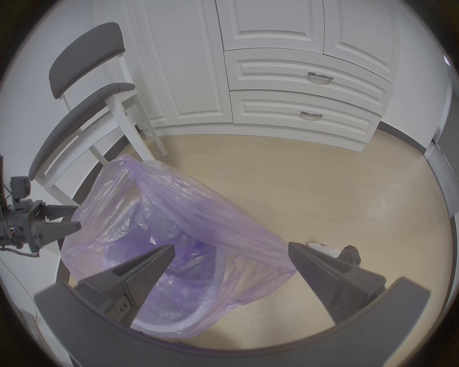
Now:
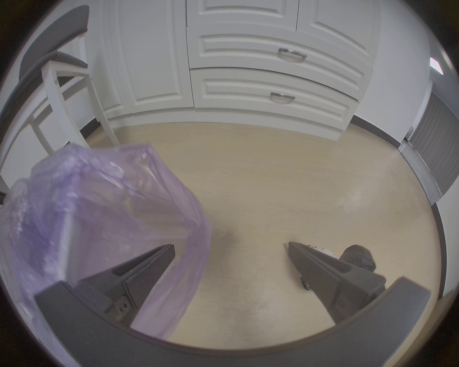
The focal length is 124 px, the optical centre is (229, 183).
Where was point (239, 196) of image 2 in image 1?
[274, 204]
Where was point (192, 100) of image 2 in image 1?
[231, 117]
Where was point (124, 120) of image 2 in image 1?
[167, 130]
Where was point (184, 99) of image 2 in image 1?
[224, 116]
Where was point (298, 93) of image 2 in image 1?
[325, 111]
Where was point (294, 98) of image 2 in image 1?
[322, 116]
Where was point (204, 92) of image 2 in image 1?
[242, 110]
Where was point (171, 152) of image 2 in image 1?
[217, 164]
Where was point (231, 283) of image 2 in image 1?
[266, 267]
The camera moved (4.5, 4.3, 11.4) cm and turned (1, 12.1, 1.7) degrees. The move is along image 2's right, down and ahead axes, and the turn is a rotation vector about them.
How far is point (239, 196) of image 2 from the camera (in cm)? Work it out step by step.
Same point in image 1: (274, 204)
Lens distortion: small
Corrected for the turn = (274, 204) rotated by (-1, -12.1, -1.7) degrees = (247, 204)
Parallax in x = 247 − 239 = 8 px, too small to triangulate
Depth ≈ 33.2 cm
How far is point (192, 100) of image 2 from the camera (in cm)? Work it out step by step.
Same point in image 1: (231, 117)
Lens distortion: too large to triangulate
Depth ≈ 50.4 cm
